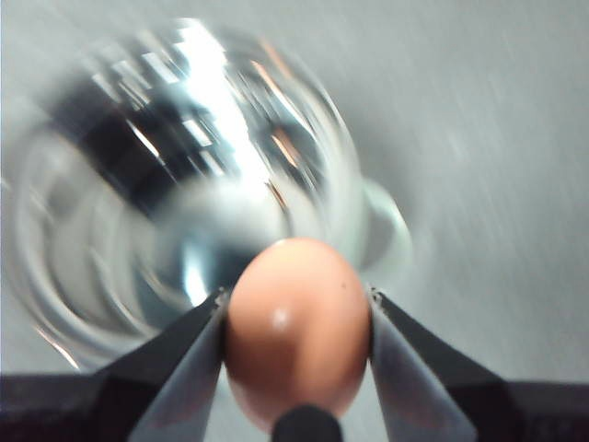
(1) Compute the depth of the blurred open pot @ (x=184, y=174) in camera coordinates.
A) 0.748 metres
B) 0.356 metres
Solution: B
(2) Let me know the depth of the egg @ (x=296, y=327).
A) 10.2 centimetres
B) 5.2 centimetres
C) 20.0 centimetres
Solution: A
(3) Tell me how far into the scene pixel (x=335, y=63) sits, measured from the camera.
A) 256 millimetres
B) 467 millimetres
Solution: B
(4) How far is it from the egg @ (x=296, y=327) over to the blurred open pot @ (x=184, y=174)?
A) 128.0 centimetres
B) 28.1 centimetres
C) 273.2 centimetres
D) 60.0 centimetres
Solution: B
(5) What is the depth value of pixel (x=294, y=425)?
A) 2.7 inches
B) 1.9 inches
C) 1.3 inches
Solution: A
